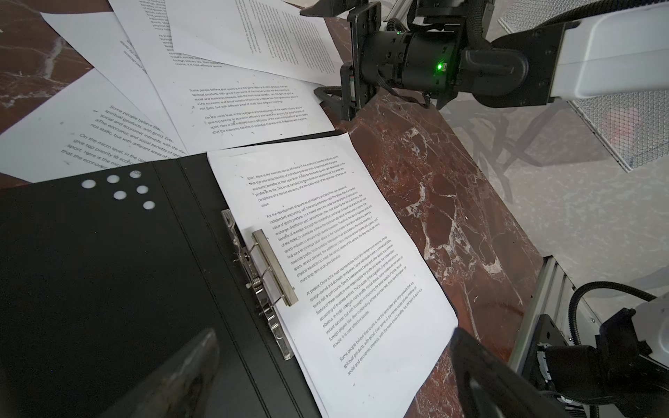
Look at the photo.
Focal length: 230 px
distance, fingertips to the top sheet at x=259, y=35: 44.0 cm
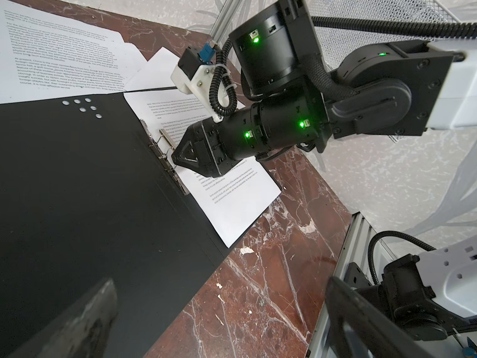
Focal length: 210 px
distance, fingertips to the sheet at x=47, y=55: 41.0 cm
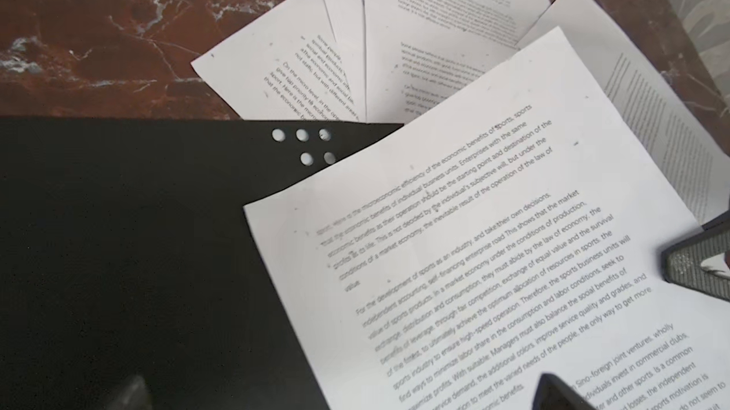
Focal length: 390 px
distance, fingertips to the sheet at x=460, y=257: 13.2 cm
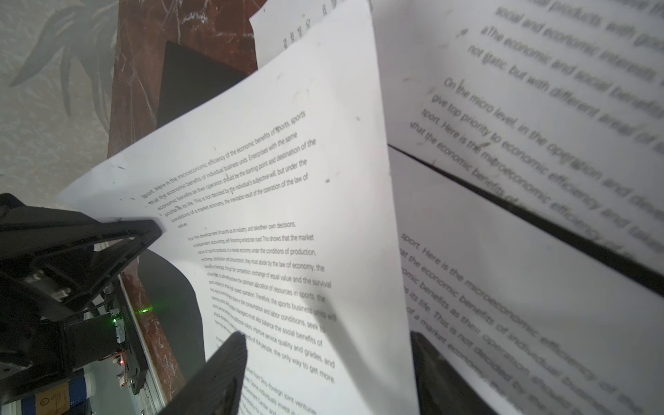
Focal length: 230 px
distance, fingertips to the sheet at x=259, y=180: 8.2 cm
